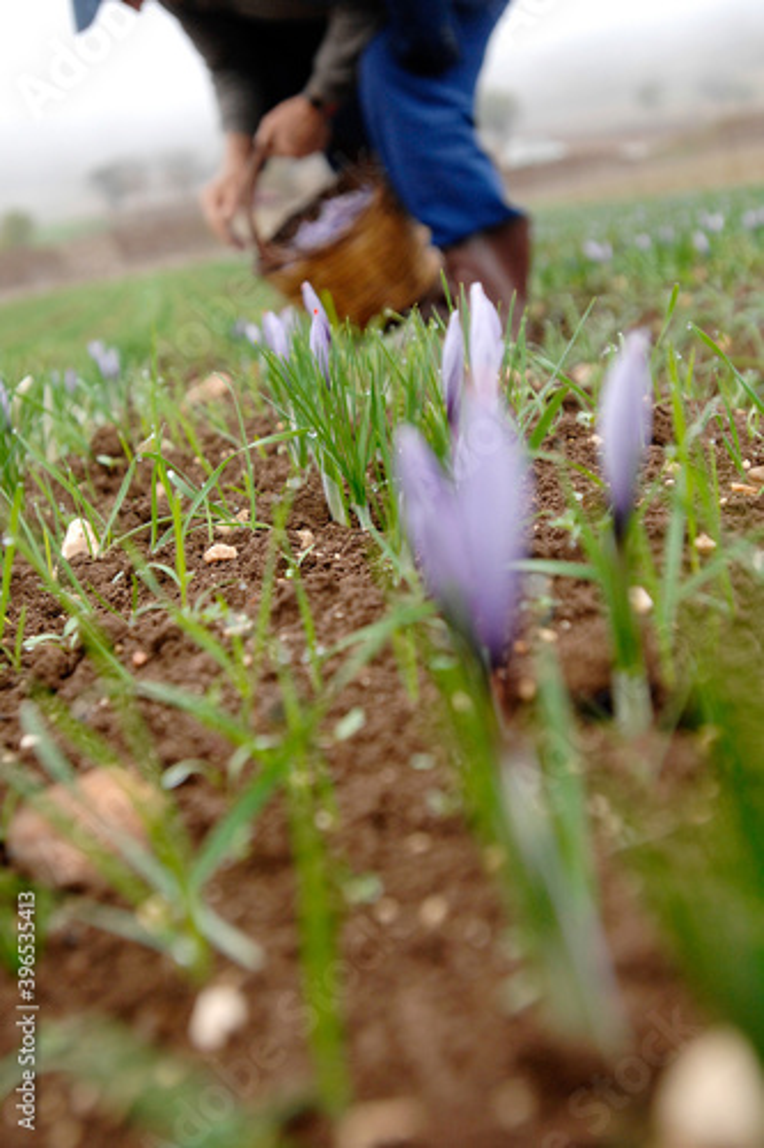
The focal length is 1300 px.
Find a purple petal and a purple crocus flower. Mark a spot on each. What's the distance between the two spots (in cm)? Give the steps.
Purple petal: at (492, 520), depth ≈ 23.6 cm
Purple crocus flower: at (469, 522), depth ≈ 24.0 cm
Difference in the image plane ≈ 0.4 cm
Depth difference = 24.0 - 23.6 = 0.4 cm
Straight-line distance = √(difference in the image plane² + depth difference²) = √(0.4² + 0.4²) = 0.6 cm
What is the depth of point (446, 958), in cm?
23.5
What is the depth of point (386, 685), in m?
0.313
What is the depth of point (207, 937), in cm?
24.6
